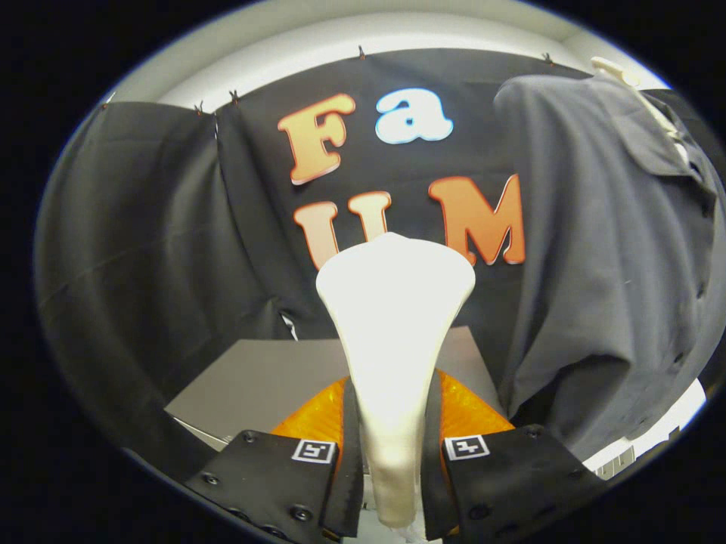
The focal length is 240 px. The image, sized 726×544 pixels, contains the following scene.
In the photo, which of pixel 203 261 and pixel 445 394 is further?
pixel 203 261

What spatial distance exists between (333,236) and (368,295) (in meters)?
0.716

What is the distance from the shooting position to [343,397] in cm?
11.3

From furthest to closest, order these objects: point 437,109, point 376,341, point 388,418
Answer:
point 437,109
point 376,341
point 388,418

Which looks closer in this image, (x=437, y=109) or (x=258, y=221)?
(x=437, y=109)

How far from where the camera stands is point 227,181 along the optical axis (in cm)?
72.3

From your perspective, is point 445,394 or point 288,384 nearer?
point 445,394

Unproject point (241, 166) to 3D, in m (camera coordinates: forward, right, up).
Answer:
(0.728, -0.458, 0.437)

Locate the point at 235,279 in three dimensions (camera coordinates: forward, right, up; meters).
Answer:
(0.786, -0.458, -0.031)

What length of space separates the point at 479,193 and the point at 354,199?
401mm

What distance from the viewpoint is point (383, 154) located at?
0.690 meters

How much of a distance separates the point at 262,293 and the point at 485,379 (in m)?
0.834

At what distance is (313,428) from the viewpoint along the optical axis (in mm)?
83

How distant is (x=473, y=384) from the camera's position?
273 mm

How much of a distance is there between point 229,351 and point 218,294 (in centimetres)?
29.3

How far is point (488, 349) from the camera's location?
826mm

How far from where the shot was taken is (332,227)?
81.6cm

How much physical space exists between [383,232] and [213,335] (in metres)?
0.703

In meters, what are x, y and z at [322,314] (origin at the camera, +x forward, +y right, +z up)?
(0.964, -0.166, -0.196)

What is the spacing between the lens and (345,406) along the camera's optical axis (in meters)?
0.104

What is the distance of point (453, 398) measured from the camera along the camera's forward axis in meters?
0.102

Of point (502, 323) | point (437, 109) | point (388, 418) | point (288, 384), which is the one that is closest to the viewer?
point (388, 418)

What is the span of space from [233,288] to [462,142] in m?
0.947
